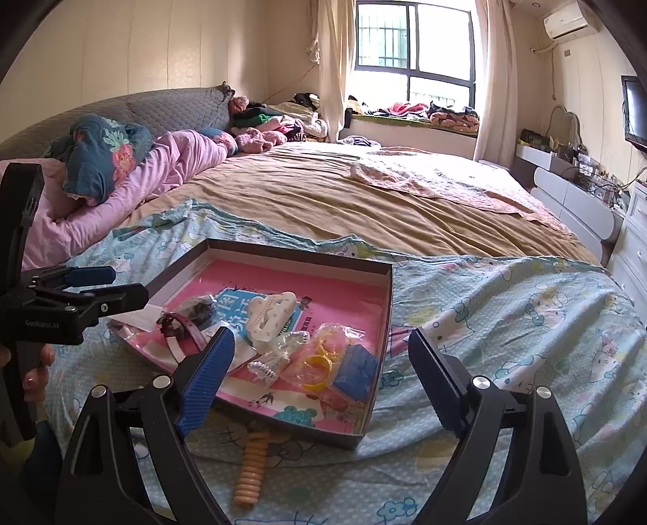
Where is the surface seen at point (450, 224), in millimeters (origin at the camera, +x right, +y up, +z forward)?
(299, 96, 515)

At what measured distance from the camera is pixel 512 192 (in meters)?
0.781

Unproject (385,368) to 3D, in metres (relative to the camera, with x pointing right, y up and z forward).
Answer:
(0.063, -0.101, 0.226)

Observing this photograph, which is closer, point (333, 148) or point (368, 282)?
point (368, 282)

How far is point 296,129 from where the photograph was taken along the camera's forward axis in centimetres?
194.0

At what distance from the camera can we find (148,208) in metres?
0.688

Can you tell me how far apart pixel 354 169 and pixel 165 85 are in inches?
70.91

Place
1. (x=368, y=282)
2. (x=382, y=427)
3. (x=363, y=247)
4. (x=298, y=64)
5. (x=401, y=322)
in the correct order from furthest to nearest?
1. (x=298, y=64)
2. (x=363, y=247)
3. (x=368, y=282)
4. (x=401, y=322)
5. (x=382, y=427)

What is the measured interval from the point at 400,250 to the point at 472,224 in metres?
0.254

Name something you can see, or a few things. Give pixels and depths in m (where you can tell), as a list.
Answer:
- peach ribbed comb-like clip (253, 469): 0.133 m
- clear bag (320, 364)
- small blue rectangular box (356, 372): 0.193 m

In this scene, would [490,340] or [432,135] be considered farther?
[432,135]

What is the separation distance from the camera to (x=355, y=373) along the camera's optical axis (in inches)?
7.54

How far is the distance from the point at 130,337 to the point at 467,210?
0.762 metres

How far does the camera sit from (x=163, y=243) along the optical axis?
0.465 m

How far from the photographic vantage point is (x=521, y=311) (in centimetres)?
25.5

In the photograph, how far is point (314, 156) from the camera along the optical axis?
3.958 ft

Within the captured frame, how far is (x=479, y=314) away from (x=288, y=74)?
308.9 cm

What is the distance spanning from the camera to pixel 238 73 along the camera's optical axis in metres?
1.932
